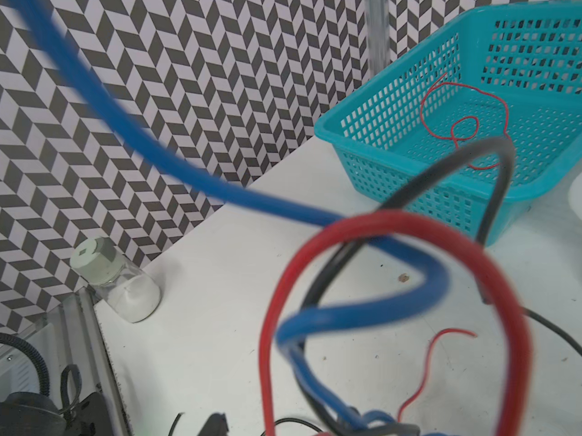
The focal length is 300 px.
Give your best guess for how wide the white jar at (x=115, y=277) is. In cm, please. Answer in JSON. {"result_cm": 6}
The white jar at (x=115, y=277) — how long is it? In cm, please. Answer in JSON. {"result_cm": 13}
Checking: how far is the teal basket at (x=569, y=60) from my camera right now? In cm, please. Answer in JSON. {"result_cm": 41}
